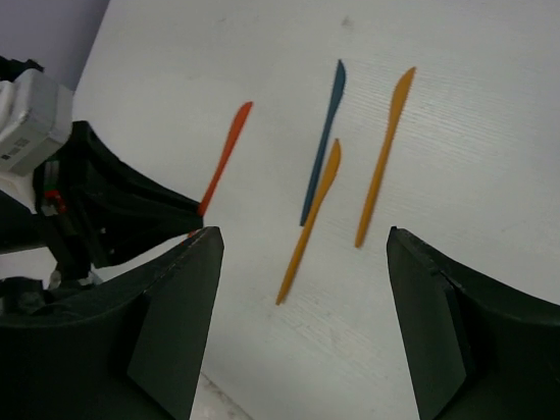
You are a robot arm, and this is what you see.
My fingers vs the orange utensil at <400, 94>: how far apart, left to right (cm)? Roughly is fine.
10 cm to the right.

